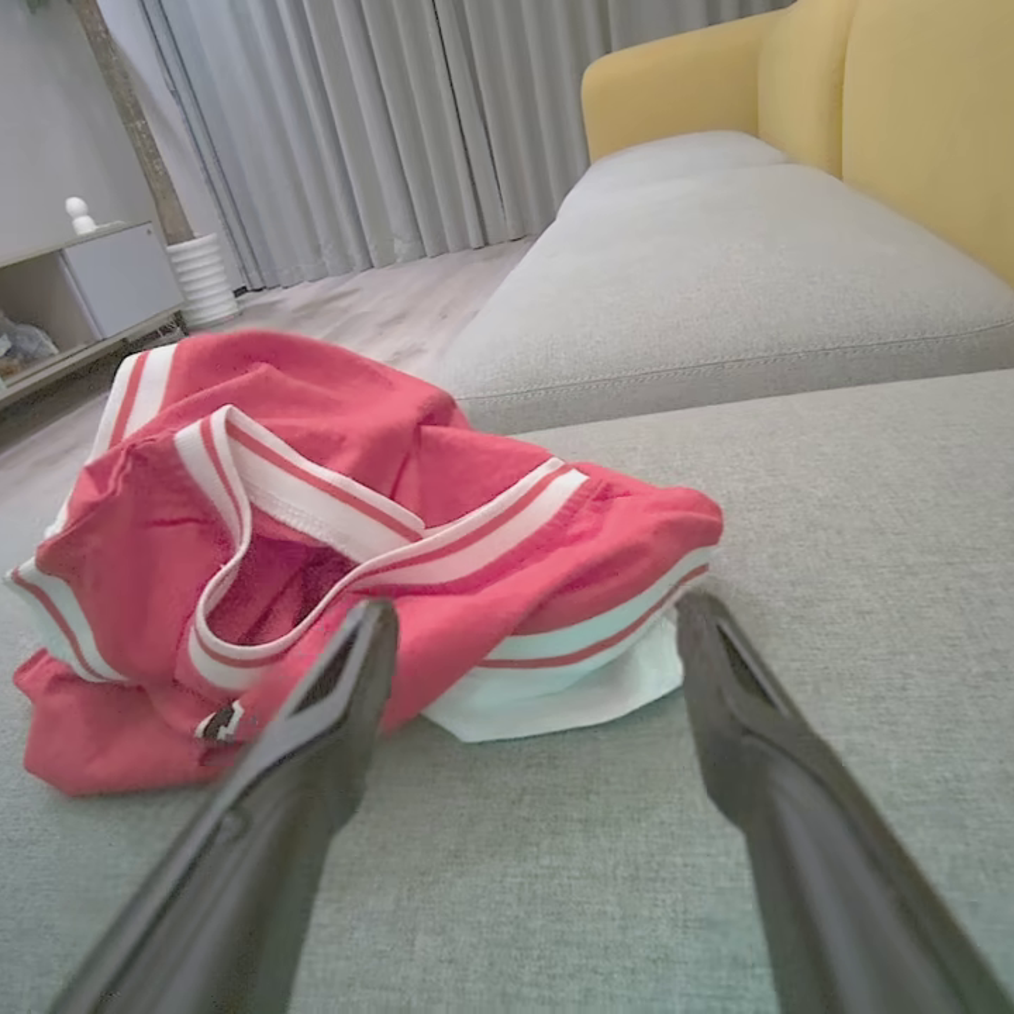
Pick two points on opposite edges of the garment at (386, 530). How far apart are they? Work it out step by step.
Physical size ≈ 19.9 cm
Opposite edges: (9, 584), (684, 489)
Apparent size = √((684 − 9)² + (584 − 489)²) = 682 px
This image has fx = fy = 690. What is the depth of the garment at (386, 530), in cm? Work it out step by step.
Depth = focal length × physical size / apparent size = 690 × 19.9 / 682 = 20.1 cm
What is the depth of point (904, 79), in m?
0.91
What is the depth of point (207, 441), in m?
0.20
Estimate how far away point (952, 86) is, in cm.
74.8
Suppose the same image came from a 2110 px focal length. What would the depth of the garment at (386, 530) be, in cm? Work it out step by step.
Depth = focal length × physical size / apparent size = 2110 × 19.9 / 682 = 61.6 cm
